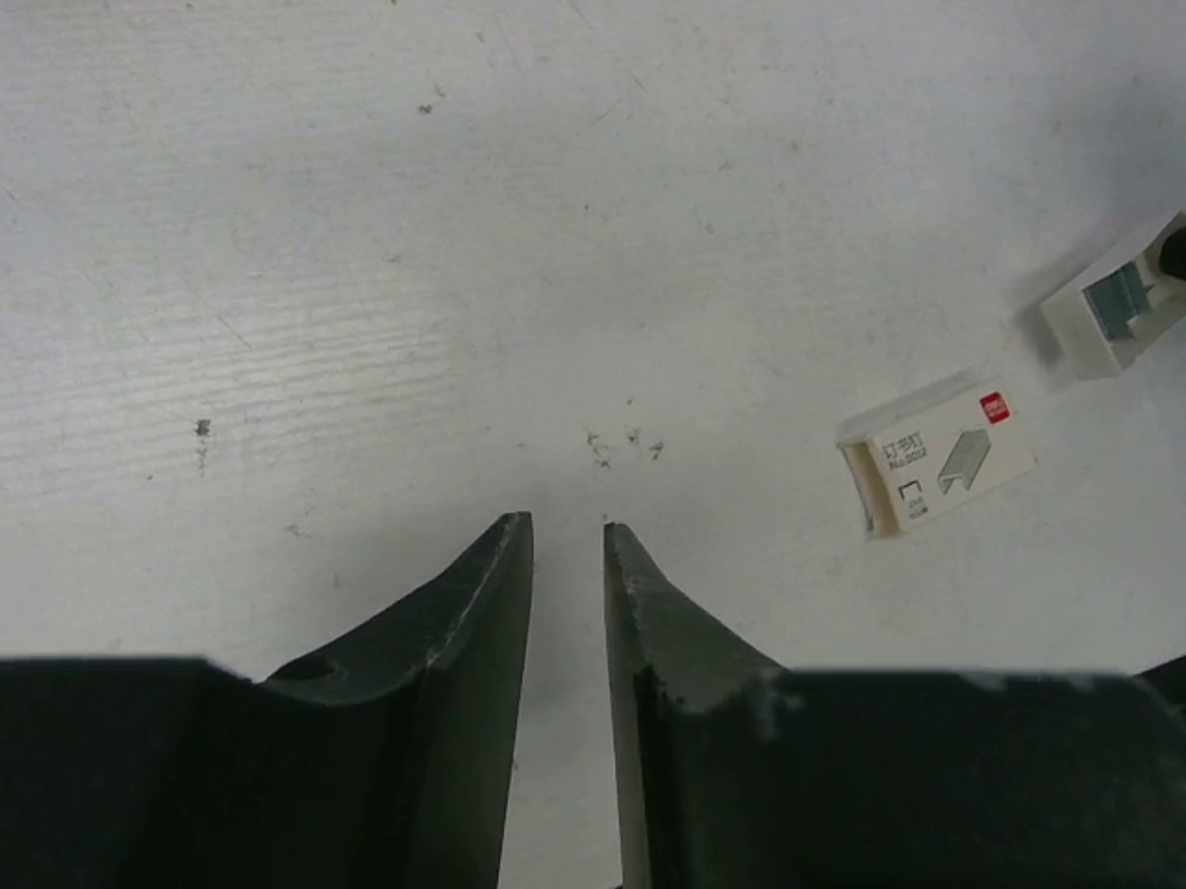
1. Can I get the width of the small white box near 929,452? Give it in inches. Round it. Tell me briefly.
For the small white box near 929,452, the width is 2in.
